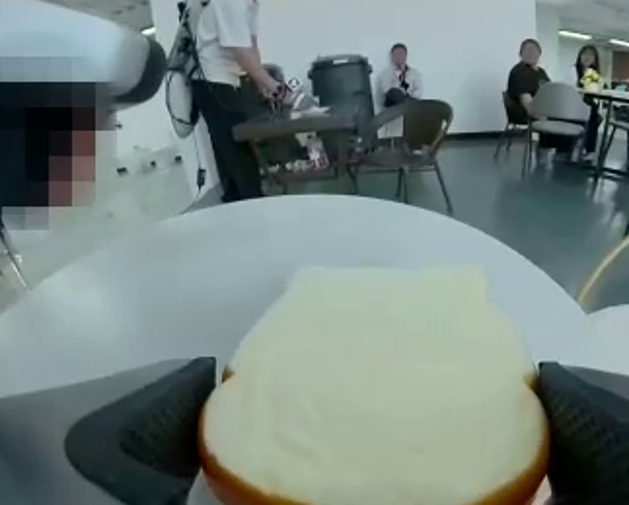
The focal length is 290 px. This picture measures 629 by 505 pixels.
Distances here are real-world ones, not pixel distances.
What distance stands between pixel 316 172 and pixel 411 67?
2309 millimetres

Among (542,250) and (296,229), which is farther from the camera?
(542,250)

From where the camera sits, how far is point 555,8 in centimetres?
342.5

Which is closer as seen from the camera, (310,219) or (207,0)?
(310,219)

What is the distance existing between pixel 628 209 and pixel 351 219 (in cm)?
229.5

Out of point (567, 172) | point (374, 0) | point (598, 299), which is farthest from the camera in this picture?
point (374, 0)

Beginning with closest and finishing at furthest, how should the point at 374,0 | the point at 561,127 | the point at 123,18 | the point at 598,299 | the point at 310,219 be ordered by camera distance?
the point at 310,219 < the point at 598,299 < the point at 561,127 < the point at 374,0 < the point at 123,18

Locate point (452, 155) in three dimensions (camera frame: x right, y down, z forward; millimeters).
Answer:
(1464, -1036, 2807)

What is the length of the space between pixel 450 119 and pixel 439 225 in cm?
132.2

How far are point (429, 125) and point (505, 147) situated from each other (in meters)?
2.10

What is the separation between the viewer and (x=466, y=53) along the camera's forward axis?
8.973ft

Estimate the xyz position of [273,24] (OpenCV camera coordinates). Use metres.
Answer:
(-0.515, -2.390, 2.628)

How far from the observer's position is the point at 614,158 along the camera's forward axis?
85.13 inches

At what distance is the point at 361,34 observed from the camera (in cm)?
266.2

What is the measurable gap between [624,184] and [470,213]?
162.2 cm

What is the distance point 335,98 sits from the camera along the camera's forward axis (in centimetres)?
247.0

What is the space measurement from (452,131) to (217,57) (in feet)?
9.78

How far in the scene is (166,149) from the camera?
18.070 ft

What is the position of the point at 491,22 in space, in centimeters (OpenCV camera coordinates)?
(204.9, -275.8, 250.5)

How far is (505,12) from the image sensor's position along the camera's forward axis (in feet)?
7.95

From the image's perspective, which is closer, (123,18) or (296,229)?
(296,229)

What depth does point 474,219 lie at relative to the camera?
1612mm

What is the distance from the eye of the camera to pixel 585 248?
114.3cm
